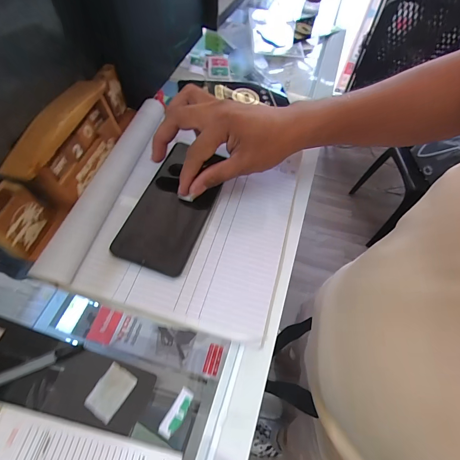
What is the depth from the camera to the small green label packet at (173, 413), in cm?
23.4
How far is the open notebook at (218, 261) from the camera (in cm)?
31.5
